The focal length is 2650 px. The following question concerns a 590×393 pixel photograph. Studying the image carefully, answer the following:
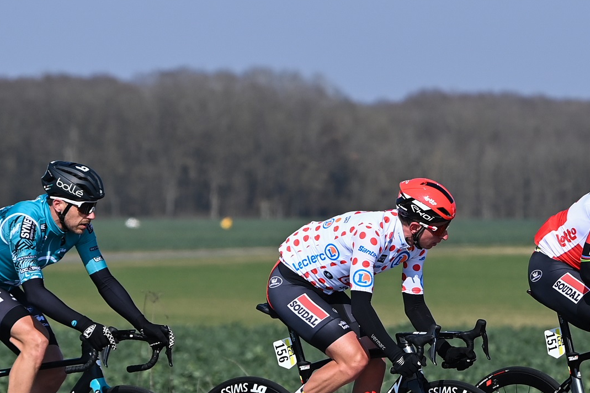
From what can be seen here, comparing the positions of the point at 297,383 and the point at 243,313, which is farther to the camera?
the point at 243,313

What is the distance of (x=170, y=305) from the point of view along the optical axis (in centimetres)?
7772

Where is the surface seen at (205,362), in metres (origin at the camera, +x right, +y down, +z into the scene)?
(-1.24, 2.29, 36.57)

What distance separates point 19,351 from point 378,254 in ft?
6.31

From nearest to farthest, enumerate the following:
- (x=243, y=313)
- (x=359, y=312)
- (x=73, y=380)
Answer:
(x=359, y=312) → (x=73, y=380) → (x=243, y=313)

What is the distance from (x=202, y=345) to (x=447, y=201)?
96.1 feet

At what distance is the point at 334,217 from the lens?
13.4 m

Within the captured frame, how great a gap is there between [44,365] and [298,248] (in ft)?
4.97

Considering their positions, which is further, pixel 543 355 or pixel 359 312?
pixel 543 355

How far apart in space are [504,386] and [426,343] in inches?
52.9

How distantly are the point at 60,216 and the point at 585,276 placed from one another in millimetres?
2821

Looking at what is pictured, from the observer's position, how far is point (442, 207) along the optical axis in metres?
13.4

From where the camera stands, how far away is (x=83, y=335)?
13.2 metres

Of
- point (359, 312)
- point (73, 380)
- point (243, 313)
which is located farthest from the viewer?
point (243, 313)

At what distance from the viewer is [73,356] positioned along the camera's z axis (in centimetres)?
4315

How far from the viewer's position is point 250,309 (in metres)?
74.1

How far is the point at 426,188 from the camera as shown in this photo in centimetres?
1348

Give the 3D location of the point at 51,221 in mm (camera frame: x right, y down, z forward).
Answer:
(-1238, 127, 13482)

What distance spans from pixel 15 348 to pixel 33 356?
376mm

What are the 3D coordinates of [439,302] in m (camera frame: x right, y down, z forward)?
(4.31, 3.18, 79.38)

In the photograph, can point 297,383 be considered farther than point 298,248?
Yes

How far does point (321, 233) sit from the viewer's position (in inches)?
555

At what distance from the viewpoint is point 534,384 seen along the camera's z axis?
47.5 ft
